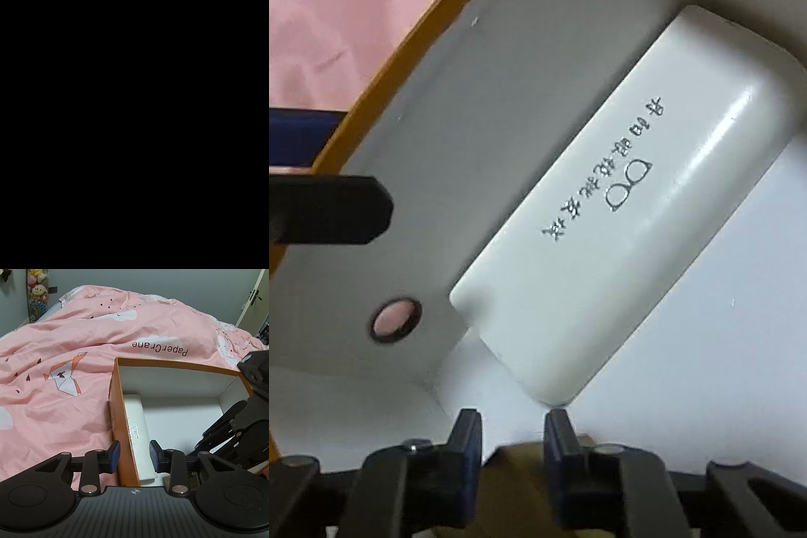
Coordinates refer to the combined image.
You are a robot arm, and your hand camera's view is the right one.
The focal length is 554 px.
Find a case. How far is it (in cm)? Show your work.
Position in the image: (641, 194)
Opposite edges: (565, 147), (698, 257)
Size in the image = √((698 - 565)² + (257 - 147)²) = 173 px
Physical size ≈ 6.5 cm
Distance = focal length × physical size / size in the image = 554 × 6.5 / 173 = 20.8 cm
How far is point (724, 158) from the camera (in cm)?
18.1
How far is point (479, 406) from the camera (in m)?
0.237
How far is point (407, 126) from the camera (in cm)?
15.8
